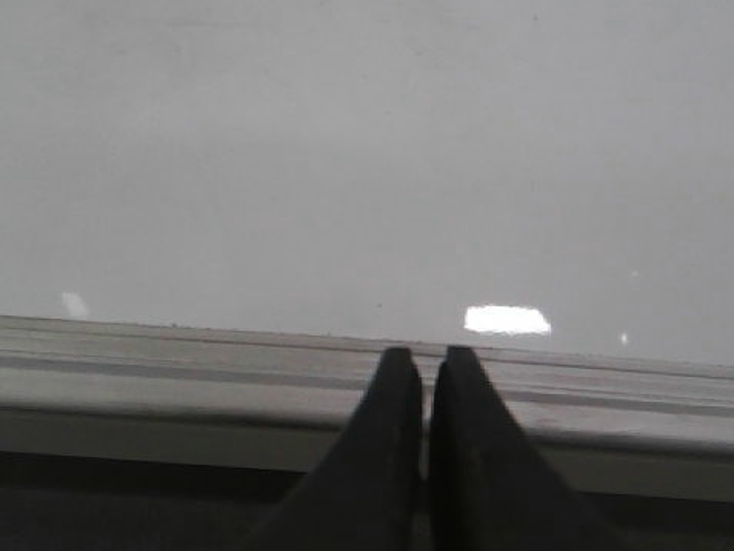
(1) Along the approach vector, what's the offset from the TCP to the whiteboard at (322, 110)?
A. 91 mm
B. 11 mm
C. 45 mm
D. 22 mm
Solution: A. 91 mm
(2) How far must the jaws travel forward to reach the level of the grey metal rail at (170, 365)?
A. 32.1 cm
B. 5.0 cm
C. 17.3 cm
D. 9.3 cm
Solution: B. 5.0 cm
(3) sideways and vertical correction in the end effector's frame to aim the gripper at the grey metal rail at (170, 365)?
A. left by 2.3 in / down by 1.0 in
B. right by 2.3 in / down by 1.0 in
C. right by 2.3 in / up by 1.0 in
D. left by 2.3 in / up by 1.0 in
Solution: A. left by 2.3 in / down by 1.0 in
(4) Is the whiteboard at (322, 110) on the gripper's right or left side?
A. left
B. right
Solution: A. left
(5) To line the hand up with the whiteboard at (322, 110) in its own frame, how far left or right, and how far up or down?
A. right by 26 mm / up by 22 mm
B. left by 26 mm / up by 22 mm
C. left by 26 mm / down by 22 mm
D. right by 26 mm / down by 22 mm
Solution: B. left by 26 mm / up by 22 mm
